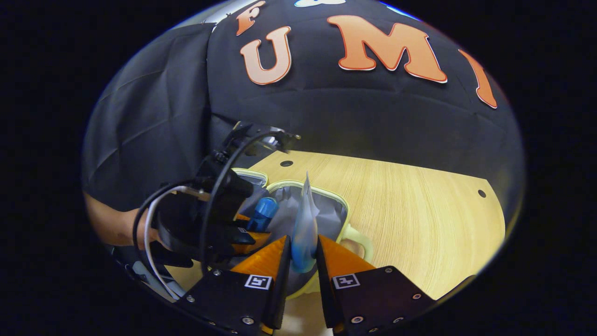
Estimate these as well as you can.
Answer this for the image: the spot at (321, 256) closer to the camera than the spot at (425, 136)? Reply YES or NO. Answer: YES
Is the spot at (258, 159) located more distant from the camera compared to the spot at (336, 183)? Reply YES or NO. Answer: YES
If I'm looking through this camera, how far away is the spot at (423, 137)? (in centimetres) Roughly is fine. Answer: 38 cm
